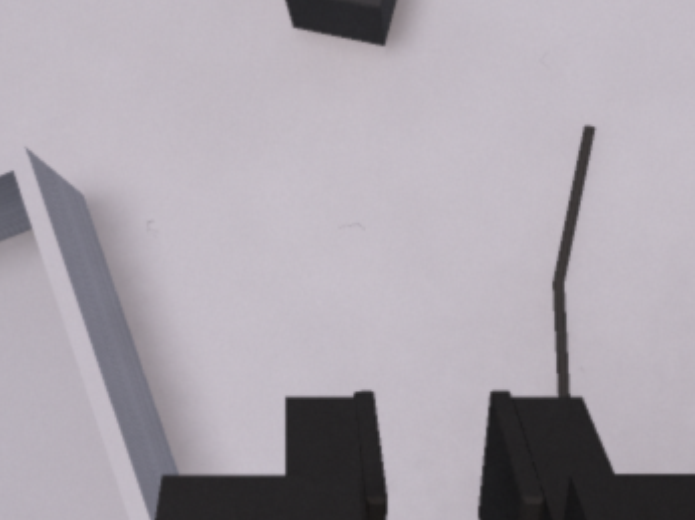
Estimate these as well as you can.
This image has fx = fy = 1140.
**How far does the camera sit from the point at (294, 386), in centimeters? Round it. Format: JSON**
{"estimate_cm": 39}

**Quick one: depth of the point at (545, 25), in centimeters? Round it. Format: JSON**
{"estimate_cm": 41}

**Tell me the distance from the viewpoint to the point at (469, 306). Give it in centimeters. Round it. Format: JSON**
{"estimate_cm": 39}

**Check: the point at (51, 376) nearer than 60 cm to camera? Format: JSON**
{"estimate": true}

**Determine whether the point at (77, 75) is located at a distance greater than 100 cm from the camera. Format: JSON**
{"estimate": false}

